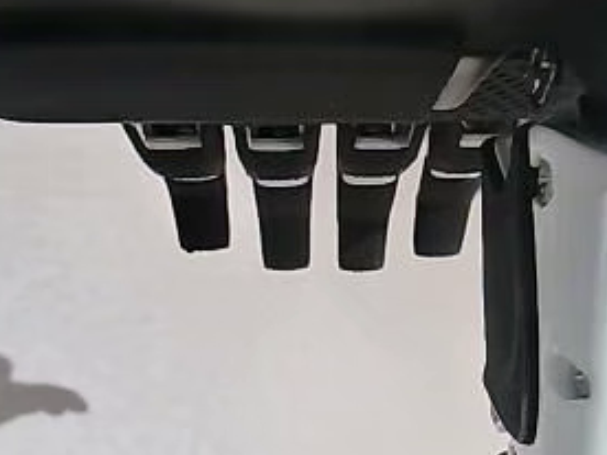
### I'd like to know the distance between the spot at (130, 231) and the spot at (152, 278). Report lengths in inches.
1.9 inches

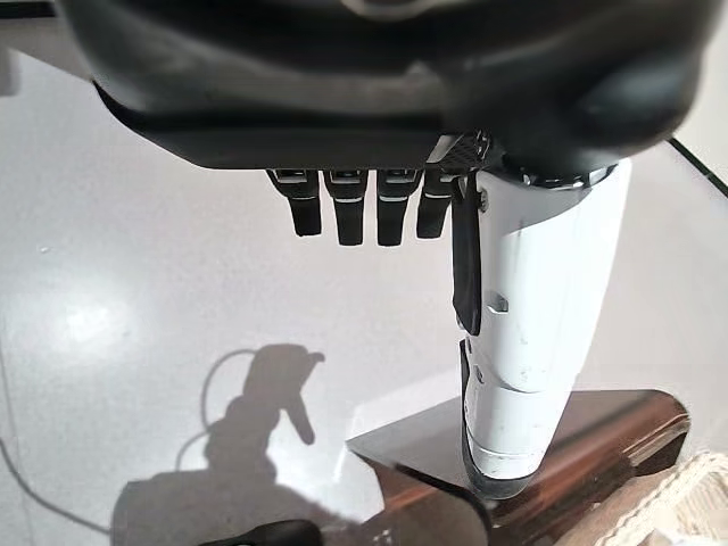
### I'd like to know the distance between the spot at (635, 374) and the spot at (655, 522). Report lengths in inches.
31.0 inches

